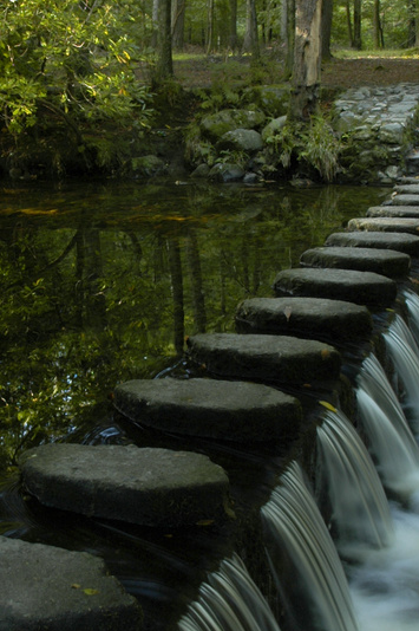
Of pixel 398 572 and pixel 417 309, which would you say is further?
pixel 417 309

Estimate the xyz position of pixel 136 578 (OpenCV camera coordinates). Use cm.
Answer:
(-20, 72, 224)

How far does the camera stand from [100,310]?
5633 millimetres

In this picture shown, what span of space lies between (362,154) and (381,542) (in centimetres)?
936

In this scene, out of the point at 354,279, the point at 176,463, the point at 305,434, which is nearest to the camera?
the point at 176,463

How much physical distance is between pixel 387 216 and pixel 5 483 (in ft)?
18.2

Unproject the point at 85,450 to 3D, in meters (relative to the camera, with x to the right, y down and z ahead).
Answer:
(-0.43, 0.46, 2.77)

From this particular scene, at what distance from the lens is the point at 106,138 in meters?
14.2

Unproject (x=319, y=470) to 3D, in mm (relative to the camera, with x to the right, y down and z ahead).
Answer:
(446, 637, 3413)

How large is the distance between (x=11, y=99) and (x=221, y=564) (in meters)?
11.3

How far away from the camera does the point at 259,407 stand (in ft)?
10.4

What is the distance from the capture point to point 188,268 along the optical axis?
22.8ft

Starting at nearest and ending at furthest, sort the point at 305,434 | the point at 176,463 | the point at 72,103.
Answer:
1. the point at 176,463
2. the point at 305,434
3. the point at 72,103

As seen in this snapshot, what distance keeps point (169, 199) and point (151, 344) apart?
261 inches

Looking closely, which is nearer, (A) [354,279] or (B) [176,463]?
(B) [176,463]

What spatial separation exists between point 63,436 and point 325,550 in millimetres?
1151

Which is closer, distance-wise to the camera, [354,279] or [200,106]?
[354,279]

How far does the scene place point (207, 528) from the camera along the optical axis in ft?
8.37

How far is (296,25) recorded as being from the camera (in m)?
13.0

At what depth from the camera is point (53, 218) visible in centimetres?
971

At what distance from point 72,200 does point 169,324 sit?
6.43 metres

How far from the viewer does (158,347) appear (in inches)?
188

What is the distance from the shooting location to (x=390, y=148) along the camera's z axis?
40.1 ft
